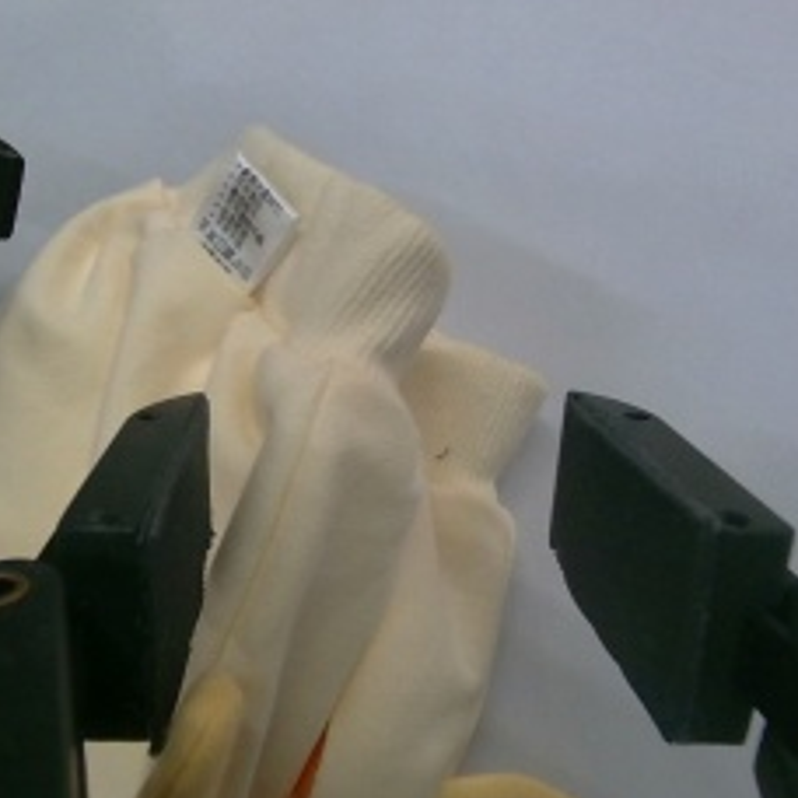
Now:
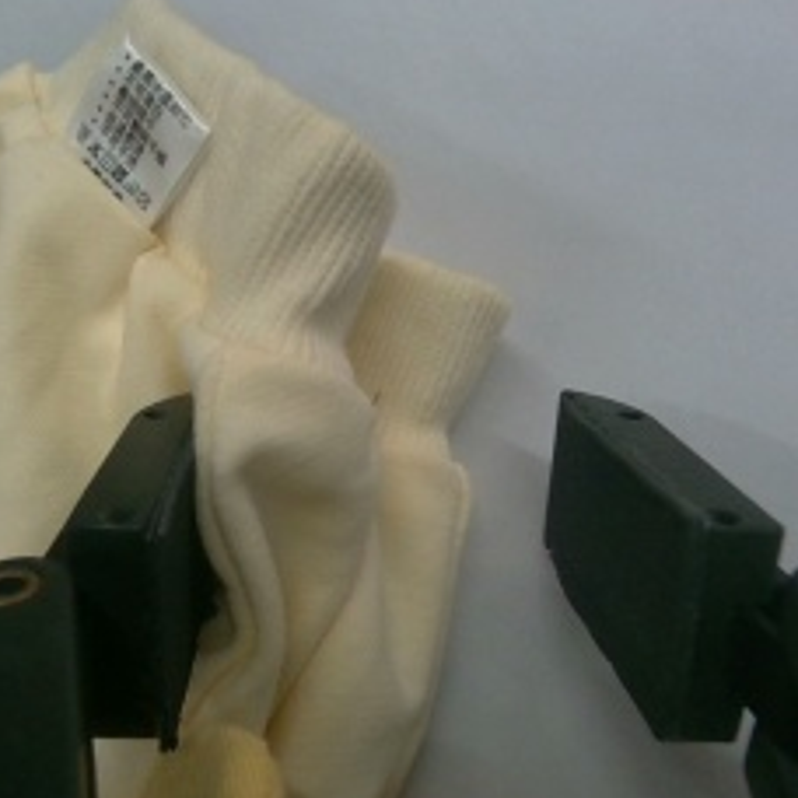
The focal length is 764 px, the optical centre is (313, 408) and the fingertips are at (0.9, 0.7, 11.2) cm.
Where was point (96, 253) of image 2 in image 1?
[204, 311]
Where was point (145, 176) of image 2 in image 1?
[247, 254]
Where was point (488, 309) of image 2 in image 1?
[532, 391]
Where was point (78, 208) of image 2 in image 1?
[194, 278]
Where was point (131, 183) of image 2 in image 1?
[237, 260]
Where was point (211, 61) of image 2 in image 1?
[312, 172]
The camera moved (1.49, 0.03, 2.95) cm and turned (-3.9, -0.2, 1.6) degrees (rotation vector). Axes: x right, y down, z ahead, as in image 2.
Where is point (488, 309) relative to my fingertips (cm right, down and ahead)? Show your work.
Same point in image 1: (532, 391)
Lens distortion: small
Corrected for the turn = (532, 391) rotated by (3.9, 0.2, -1.6) degrees = (535, 333)
Parallax in x = 535 - 488 = 47 px
Pixels from centre = 535 - 313 = 222 px
Depth = (focal length × move right - pixels from centre × move ahead) / parallax = (764 × 1.49 - 222 × 2.95) / 47 = (1138.36 - 654.9) / 47 = 483.46 / 47 = 10.3 cm
Right of the camera = (x - centre x) × depth / focal length = (488 - 313) × 10.3 / 764 = 2.4 cm
Down from the camera = (y - centre y) × depth / focal length = (309 - 408) × 10.3 / 764 = -1.3 cm
From the fingertips = (right, down, depth) - fingertips = (2.4, -1.3, 10.3) - (0.9, 0.7, 11.2) = (1.5, -2.0, -0.9) cm
Would the fingertips close on that exact spot? no
